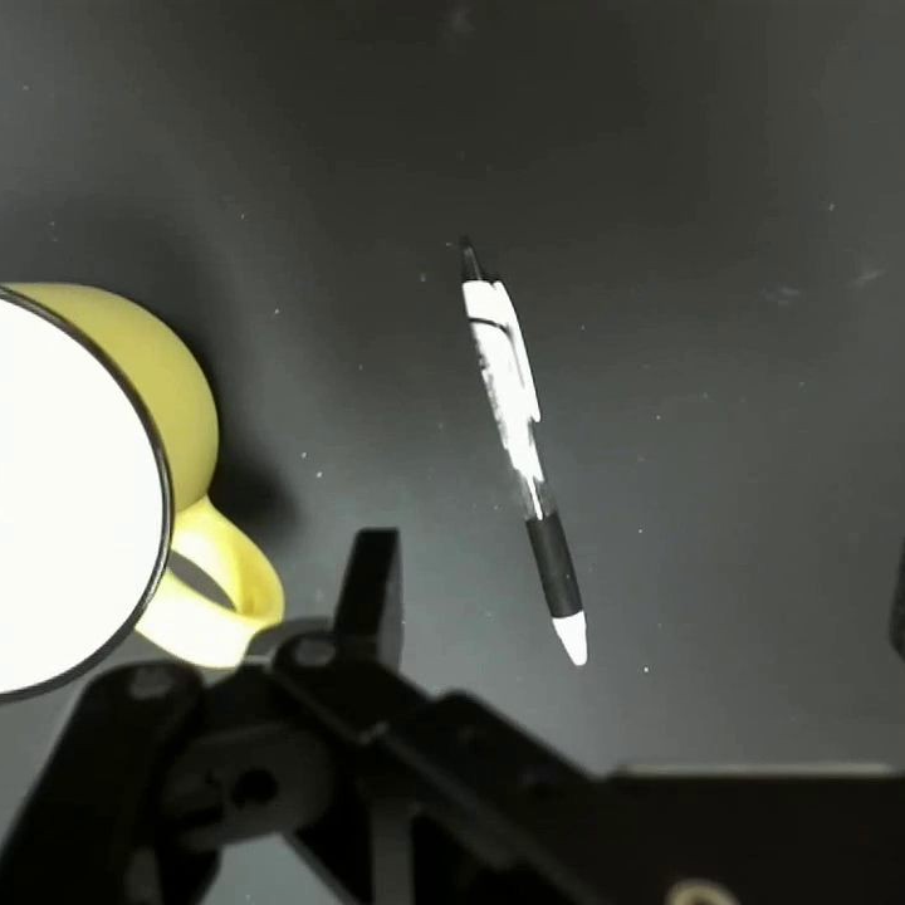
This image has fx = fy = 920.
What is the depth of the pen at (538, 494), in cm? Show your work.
Physical size ≈ 14.2 cm
Edge pixels: (474, 250), (583, 663)
Apparent size = sqrt((583 - 474)^2 + (663 - 250)^2) = 427 px
Distance = focal length * physical size / apparent size = 920 * 14.2 / 427 = 30.6 cm
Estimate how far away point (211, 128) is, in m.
0.267
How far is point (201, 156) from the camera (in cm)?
26.8
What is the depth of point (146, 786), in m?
0.091
